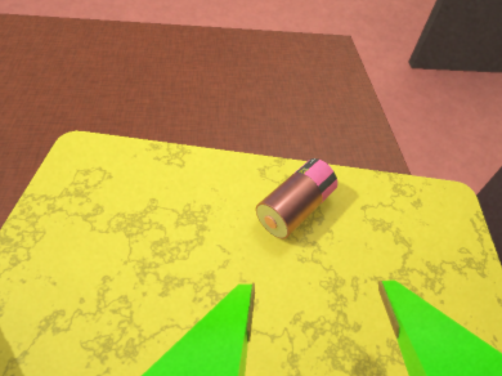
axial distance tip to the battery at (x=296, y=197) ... 84 mm
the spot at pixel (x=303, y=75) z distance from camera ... 347 mm
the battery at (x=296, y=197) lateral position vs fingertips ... Left: 4 mm
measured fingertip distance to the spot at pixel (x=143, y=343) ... 99 mm
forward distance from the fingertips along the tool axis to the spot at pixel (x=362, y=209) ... 112 mm
